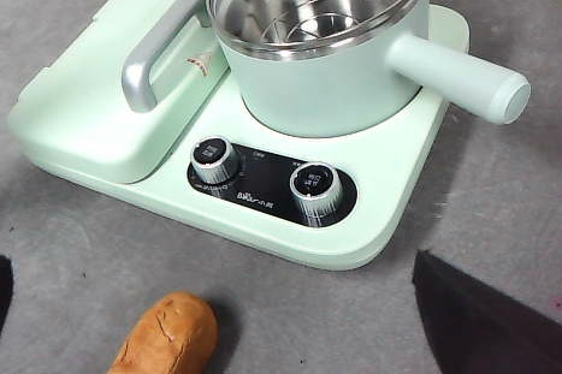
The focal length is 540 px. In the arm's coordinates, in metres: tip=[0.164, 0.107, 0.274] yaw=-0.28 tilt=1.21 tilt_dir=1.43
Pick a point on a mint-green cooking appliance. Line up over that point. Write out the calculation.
Mint-green cooking appliance: pixel (178, 173)
Spot straight below the gripper: below the image
Gap right in the image ~ -0.096 m
Gap up in the image ~ 0.225 m
Image right, in the arm's axes = (cos(yaw), sin(yaw)) = (cos(-0.28), sin(-0.28)) = (0.961, -0.276)
Image up, in the arm's axes = (-sin(yaw), cos(yaw)) = (0.276, 0.961)
Move = gap right * image right + gap up * image up = -0.096 * (0.961, -0.276) + 0.225 * (0.276, 0.961) = (-0.030, 0.243) m
Target = tip + move = (0.164, 0.107) + (-0.030, 0.243) = (0.134, 0.350) m
Length of the move = sqrt((-0.030)**2 + 0.243**2) = 0.245 m
Already lined up (within 0.02 m)? 0.245 >= 0.02, so no
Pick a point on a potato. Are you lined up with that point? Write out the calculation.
Potato: pixel (159, 360)
Spot straight below the gripper: below the image
Gap right in the image ~ -0.110 m
Gap up in the image ~ 0.086 m
Image right, in the arm's axes = (cos(yaw), sin(yaw)) = (cos(-0.28), sin(-0.28)) = (0.961, -0.276)
Image up, in the arm's axes = (-sin(yaw), cos(yaw)) = (0.276, 0.961)
Move = gap right * image right + gap up * image up = -0.110 * (0.961, -0.276) + 0.086 * (0.276, 0.961) = (-0.082, 0.113) m
Target = tip + move = (0.164, 0.107) + (-0.082, 0.113) = (0.082, 0.220) m
Length of the move = sqrt((-0.082)**2 + 0.113**2) = 0.140 m
Lined up (within 0.02 m)? 0.140 >= 0.02, so no
